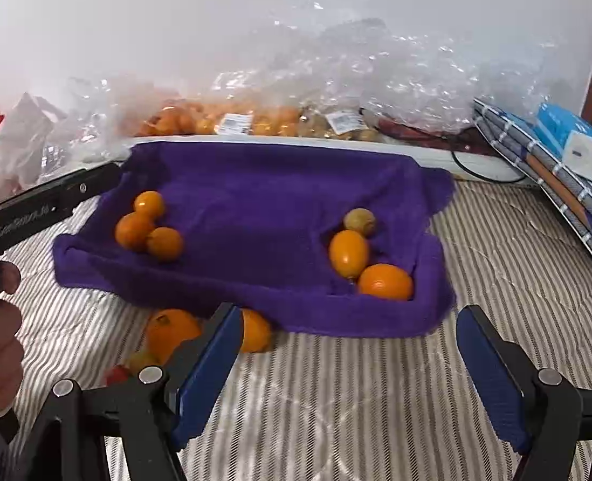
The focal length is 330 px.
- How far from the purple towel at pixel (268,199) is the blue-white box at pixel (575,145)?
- 390 millimeters
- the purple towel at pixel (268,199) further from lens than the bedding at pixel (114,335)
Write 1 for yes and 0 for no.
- 1
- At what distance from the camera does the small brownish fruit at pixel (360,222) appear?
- 293 millimeters
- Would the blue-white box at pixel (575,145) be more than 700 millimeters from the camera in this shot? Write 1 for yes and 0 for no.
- 0
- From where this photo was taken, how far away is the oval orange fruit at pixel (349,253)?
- 258 millimeters
